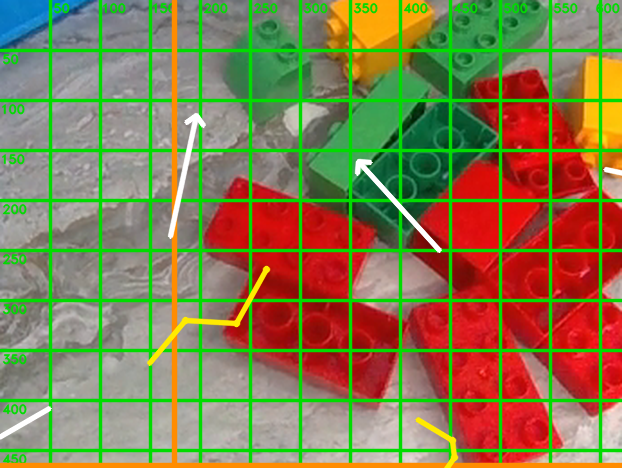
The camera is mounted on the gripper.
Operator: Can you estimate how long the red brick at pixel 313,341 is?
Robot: I make the red brick at pixel 313,341 about 6.4 cm.
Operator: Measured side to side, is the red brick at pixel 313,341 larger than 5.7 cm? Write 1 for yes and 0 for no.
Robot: 0
